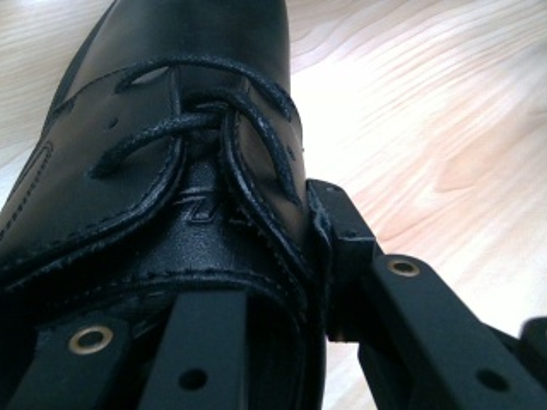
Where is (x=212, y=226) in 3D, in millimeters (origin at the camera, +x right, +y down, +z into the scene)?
(-12, 4, 74)

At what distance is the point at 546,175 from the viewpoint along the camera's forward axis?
28.2 cm

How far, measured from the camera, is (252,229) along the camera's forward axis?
76 mm

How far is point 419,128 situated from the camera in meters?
0.248

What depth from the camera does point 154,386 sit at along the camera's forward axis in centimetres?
4.8

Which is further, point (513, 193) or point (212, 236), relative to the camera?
point (513, 193)

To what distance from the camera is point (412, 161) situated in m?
0.238

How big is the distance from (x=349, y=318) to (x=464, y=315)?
2.6 centimetres

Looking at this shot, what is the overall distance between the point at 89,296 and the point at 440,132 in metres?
0.246

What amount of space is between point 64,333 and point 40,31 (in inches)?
6.93

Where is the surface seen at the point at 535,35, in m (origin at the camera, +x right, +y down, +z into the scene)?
(0.224, -0.146, 0.331)

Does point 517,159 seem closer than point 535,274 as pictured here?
No

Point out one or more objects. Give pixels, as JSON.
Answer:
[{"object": "laces", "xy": [219, 120]}]

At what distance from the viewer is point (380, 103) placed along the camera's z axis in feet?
0.794

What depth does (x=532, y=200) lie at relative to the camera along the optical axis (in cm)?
26.8

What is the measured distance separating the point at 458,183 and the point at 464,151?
26mm

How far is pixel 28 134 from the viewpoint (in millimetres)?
159

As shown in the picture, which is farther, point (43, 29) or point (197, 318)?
point (43, 29)
